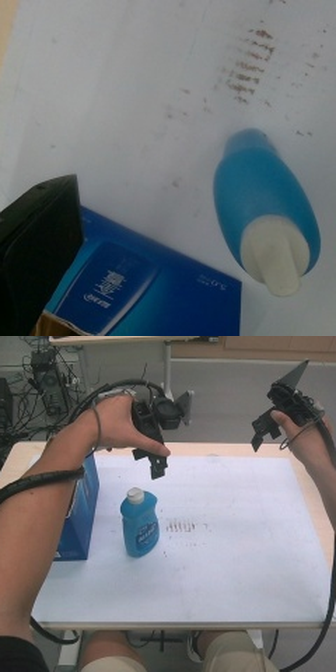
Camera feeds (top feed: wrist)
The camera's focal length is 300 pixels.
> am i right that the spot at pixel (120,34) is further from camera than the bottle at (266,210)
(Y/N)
Y
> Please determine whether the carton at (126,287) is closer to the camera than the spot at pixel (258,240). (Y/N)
N
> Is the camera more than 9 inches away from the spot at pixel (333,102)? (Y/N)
Y
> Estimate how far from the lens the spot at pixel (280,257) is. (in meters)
Estimated at 0.13 meters.
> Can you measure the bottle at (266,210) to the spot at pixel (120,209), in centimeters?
Around 23 centimeters.
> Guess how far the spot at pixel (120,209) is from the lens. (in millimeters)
The depth is 365 millimeters.
